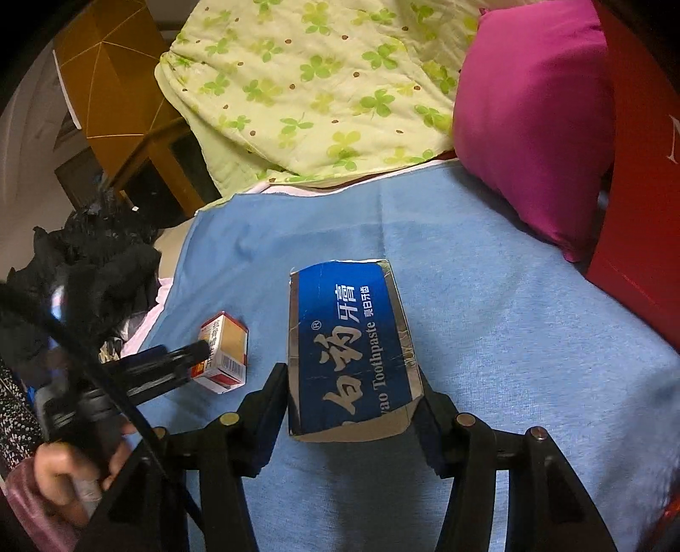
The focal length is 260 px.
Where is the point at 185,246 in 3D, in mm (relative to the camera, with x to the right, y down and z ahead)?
(-400, -134, 565)

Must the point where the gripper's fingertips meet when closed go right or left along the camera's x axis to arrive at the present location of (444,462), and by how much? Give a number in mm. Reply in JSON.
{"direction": "right", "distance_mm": 29}

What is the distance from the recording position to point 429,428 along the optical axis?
7.9 centimetres

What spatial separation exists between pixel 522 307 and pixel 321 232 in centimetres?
31.6

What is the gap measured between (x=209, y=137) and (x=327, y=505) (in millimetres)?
1072

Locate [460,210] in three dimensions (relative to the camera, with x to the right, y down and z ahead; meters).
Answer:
(0.164, -0.125, 0.325)

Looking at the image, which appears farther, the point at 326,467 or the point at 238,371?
the point at 238,371

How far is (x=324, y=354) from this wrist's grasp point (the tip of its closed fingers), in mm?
29

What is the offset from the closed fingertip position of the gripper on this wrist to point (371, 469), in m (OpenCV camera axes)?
(0.019, 0.085, 0.028)

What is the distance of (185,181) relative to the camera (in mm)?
755

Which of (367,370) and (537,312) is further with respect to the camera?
(537,312)

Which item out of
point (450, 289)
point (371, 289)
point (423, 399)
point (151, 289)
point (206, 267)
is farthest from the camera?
point (151, 289)

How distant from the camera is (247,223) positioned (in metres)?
0.518

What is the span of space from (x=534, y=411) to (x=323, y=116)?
31.76 inches

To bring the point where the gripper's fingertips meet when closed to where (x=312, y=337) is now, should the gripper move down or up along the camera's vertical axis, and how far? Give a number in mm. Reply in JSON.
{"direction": "up", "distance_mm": 20}

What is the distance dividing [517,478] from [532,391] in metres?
0.126

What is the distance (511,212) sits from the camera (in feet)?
0.928

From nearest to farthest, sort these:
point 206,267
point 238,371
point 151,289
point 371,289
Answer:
point 371,289 < point 238,371 < point 206,267 < point 151,289

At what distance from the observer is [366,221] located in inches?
15.15

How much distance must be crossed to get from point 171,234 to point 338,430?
2.999 ft

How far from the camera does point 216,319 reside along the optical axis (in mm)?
288

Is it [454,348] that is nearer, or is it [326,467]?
[326,467]

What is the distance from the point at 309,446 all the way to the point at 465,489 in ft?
0.552

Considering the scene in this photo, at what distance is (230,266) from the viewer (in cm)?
49.4

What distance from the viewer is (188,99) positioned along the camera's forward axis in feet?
1.933

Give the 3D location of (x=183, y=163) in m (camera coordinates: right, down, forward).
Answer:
(-0.597, -0.508, 0.740)

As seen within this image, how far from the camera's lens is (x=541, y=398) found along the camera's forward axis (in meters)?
0.140
